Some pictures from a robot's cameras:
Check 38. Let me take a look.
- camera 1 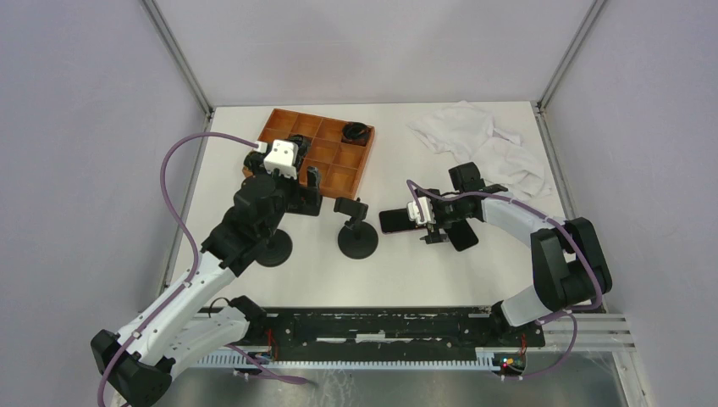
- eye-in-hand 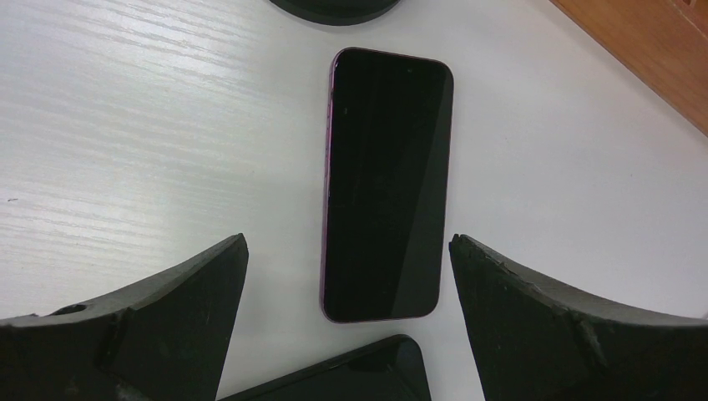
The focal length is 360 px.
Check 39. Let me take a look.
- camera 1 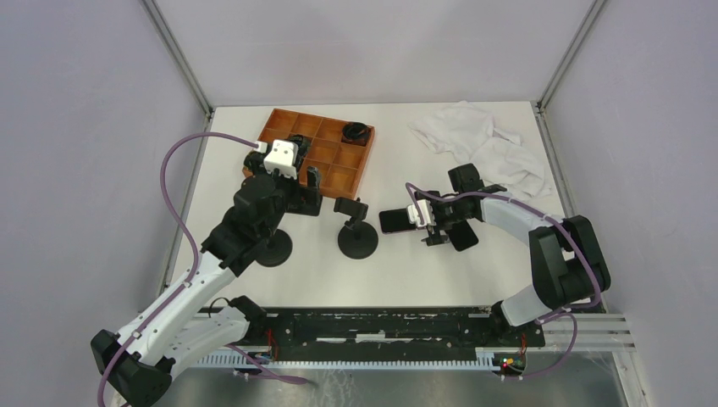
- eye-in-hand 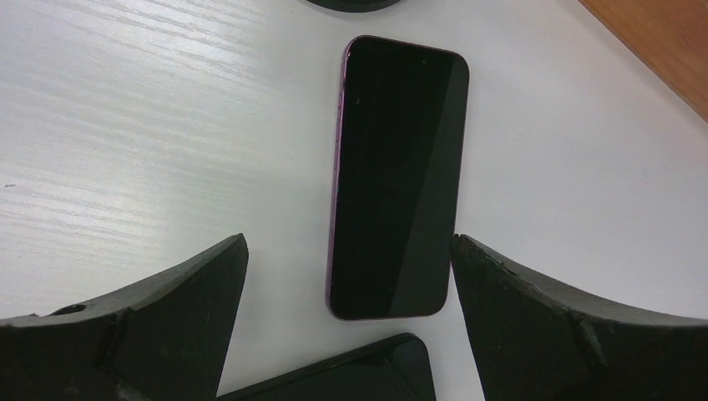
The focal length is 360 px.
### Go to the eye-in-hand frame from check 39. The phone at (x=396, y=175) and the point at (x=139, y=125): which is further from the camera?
the phone at (x=396, y=175)

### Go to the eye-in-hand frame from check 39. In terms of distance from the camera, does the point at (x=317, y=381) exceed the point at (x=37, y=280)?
yes

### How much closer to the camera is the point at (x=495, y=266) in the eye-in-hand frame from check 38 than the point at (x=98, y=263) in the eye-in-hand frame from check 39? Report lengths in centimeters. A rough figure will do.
5 cm

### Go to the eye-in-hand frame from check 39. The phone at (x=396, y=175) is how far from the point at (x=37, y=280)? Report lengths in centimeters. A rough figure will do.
17 cm

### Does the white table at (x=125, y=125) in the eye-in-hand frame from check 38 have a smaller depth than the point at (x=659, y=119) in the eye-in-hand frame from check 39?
yes

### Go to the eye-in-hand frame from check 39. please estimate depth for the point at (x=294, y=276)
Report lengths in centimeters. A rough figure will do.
19 cm

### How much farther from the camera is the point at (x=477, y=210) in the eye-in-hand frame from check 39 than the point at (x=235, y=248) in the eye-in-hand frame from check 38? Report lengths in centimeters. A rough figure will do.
8 cm

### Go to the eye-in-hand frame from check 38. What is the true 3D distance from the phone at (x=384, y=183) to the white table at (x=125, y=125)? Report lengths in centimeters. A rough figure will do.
13 cm

